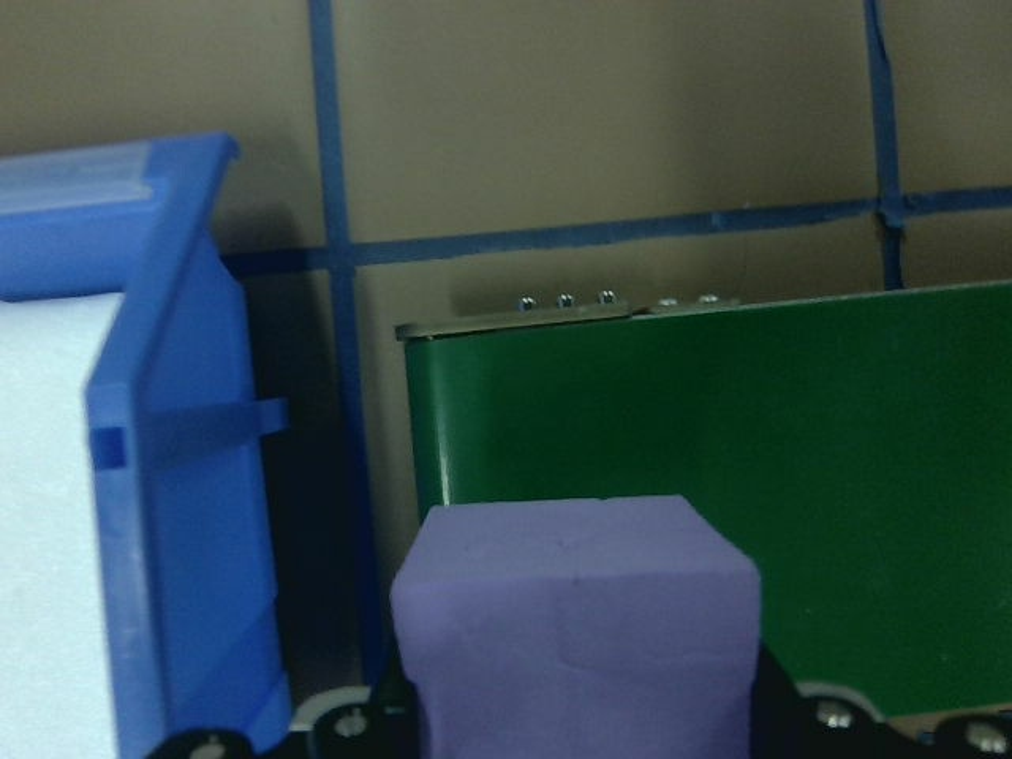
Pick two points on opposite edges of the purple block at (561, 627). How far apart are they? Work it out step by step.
Physical size ≈ 6.4 cm
Edges: (394, 627), (759, 627)
Size in pixels = 759 − 394 = 365 px
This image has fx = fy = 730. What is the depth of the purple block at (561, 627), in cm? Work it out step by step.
Depth = focal length × physical size / size in pixels = 730 × 6.4 / 365 = 12.8 cm
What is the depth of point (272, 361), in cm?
31.4
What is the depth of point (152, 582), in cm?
17.9
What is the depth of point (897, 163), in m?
0.32
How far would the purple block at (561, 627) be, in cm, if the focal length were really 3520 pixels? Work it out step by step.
Depth = focal length × physical size / size in pixels = 3520 × 6.4 / 365 = 61.7 cm
